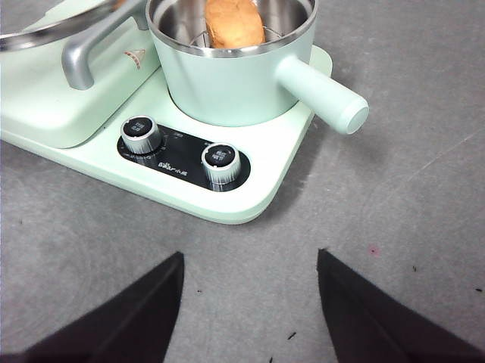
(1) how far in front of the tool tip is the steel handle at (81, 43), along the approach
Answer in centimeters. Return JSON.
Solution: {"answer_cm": 23.1}
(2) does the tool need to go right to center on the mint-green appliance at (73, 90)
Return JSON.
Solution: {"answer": false}
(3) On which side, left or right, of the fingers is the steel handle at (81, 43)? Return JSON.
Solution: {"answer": "left"}
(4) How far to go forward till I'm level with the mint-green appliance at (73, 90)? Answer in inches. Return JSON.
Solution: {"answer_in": 9.1}
